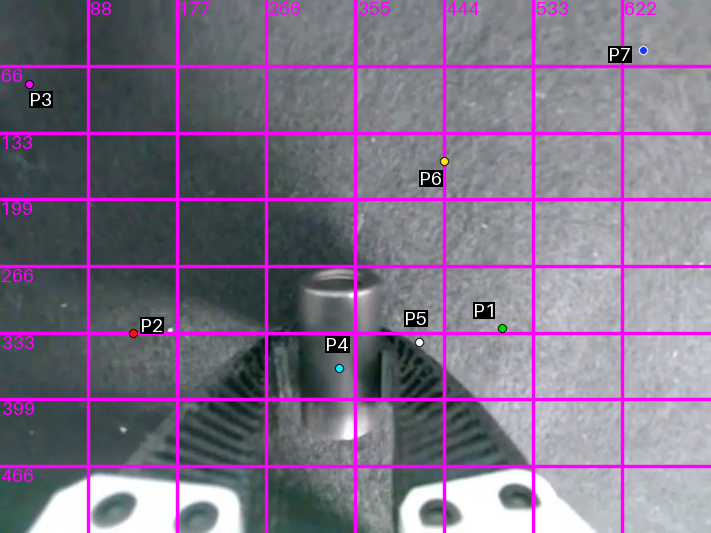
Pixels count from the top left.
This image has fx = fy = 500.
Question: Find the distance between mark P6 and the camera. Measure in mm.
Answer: 127 millimetres

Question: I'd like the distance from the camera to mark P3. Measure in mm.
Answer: 124 millimetres

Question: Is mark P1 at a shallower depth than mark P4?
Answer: Nope

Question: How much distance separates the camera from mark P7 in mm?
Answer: 119 millimetres

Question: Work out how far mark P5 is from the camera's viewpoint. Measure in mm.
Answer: 141 millimetres

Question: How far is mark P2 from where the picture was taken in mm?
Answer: 141 millimetres

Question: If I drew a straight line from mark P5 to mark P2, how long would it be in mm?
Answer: 80 millimetres

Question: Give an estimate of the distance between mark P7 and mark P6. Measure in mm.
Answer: 52 millimetres

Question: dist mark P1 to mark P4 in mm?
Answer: 50 millimetres

